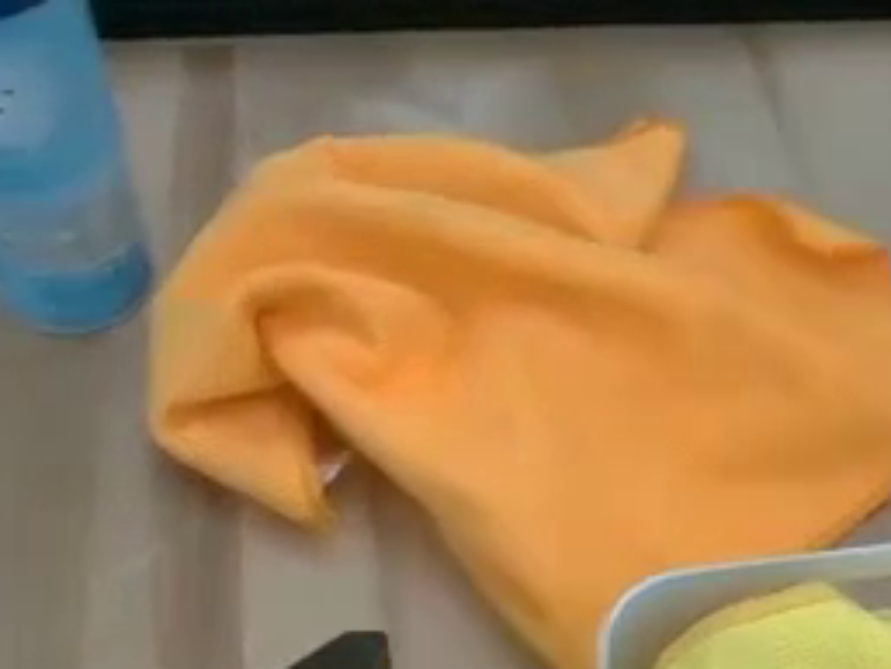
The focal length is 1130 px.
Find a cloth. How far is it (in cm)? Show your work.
Pixel: (618, 362)
Endpoints: (242, 188), (841, 530)
Span in pixels = sqrt((841 - 242)**2 + (530 - 188)**2) = 690 px
Physical span ~ 23.3 cm
Depth = focal length * physical span / span in pixels = 1130 * 23.3 / 690 = 38.2 cm
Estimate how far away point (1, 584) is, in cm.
33.9
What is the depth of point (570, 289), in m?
0.381
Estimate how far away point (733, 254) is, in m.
0.436
